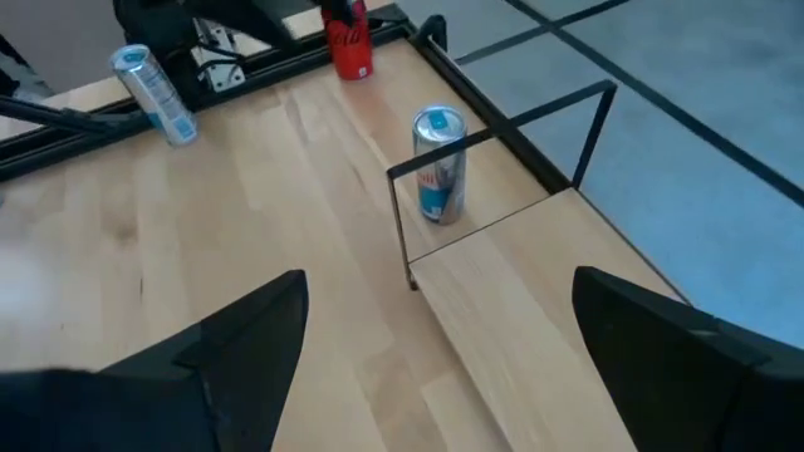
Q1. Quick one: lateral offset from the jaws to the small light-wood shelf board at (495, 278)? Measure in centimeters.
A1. right 8

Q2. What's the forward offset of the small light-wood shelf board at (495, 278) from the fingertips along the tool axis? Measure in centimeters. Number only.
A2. 24

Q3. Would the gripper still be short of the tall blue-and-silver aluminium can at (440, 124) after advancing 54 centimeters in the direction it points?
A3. no

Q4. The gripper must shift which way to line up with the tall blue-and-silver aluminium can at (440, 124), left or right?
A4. right

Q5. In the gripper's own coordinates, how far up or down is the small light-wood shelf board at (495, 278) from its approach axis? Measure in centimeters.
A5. down 12

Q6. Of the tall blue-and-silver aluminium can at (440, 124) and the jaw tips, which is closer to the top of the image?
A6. the tall blue-and-silver aluminium can at (440, 124)

